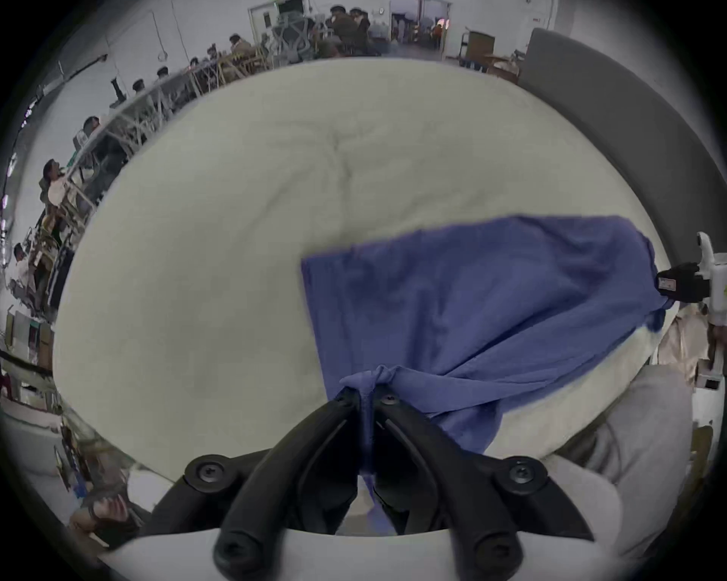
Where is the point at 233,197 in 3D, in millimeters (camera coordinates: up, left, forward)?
(115, 159, 217)

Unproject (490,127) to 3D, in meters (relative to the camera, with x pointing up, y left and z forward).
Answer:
(0.331, -0.255, 0.302)

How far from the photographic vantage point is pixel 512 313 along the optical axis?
0.560 feet

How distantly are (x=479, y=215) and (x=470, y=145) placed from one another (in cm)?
16.1

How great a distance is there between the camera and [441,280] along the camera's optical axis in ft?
0.60

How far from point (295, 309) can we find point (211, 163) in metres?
0.31

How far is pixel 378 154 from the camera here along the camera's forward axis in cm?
24.1

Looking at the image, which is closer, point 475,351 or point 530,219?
point 475,351

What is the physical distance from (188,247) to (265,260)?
11.4 cm

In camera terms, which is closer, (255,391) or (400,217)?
(255,391)

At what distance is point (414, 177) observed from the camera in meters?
0.22

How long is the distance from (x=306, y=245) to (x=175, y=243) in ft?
0.59

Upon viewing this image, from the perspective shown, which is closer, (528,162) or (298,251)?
(298,251)

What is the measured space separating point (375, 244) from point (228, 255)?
0.14 m

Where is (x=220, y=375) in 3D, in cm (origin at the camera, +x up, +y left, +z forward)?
(-6.8, 11.5, 14.0)

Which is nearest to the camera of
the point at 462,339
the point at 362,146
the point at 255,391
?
the point at 255,391

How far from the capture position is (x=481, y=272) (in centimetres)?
18.3

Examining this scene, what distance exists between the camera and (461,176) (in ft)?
0.74

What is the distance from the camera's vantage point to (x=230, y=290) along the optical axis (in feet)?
0.55

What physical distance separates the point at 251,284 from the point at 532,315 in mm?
265

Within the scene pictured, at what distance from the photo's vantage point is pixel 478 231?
19.1cm

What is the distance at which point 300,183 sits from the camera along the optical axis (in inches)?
8.65

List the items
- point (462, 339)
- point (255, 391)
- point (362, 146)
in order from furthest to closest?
point (362, 146), point (462, 339), point (255, 391)
